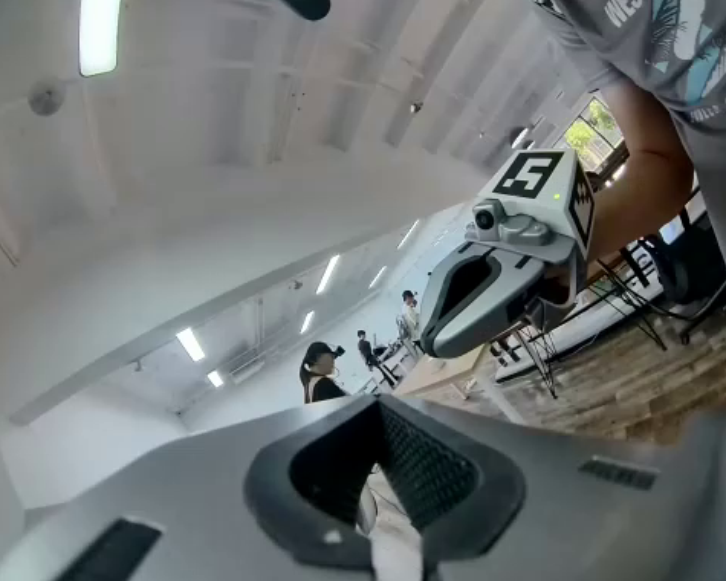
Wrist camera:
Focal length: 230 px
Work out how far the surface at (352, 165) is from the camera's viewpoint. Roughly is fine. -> About 112 inches.
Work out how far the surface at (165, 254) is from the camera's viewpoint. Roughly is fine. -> About 52 inches.
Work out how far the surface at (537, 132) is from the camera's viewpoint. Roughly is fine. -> About 176 inches.
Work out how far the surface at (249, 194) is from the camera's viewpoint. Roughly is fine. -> About 75 inches.
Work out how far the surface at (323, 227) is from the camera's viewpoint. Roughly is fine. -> About 82 inches.
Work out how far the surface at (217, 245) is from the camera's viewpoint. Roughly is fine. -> About 61 inches.
